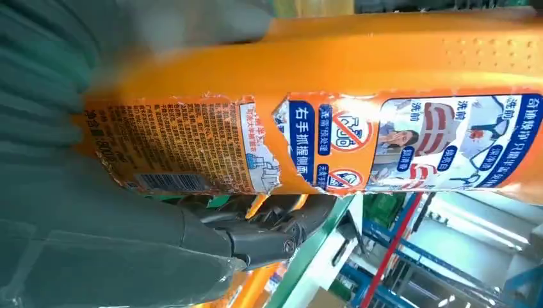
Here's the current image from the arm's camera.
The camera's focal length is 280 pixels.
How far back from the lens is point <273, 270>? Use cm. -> 46.2
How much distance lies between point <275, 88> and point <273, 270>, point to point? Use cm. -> 43.4
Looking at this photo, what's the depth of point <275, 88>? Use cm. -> 8.3
